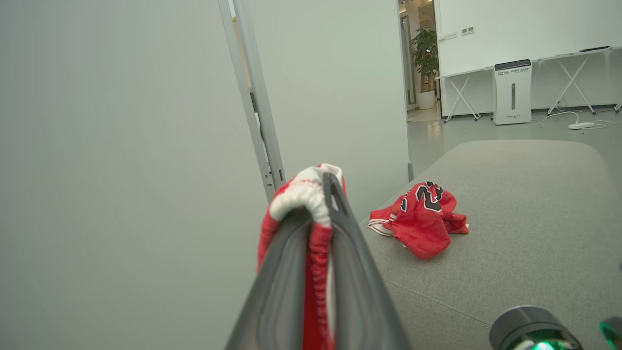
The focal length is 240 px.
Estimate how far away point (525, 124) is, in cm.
273.5
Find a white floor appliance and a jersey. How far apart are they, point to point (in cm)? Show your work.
White floor appliance: pixel (512, 72), depth ≈ 263.1 cm
Jersey: pixel (420, 220), depth ≈ 46.0 cm
Offset across the image ≈ 241.1 cm
Depth offset = 263.1 - 46.0 = 217.1 cm
Total distance = √(offset across the image² + depth offset²) = √(241.1² + 217.1²) = 324.4 cm
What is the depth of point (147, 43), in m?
0.47
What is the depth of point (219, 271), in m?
0.61
